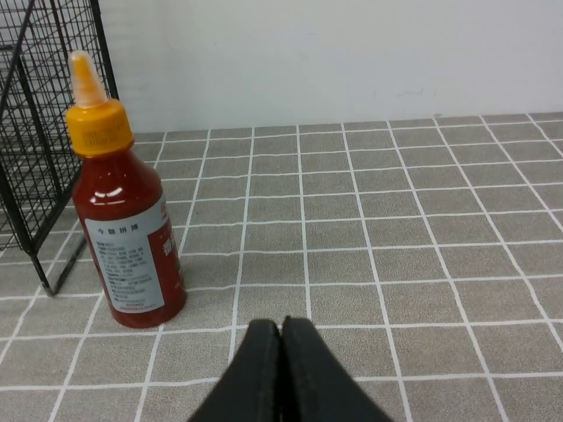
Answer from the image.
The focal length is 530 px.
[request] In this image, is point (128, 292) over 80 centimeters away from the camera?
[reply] no
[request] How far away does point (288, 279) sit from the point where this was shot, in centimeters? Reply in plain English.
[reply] The depth of point (288, 279) is 38 centimeters.
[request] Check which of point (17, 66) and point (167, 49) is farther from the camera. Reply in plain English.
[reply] Checking point (17, 66) against point (167, 49), the farther from the camera turns out to be point (167, 49).
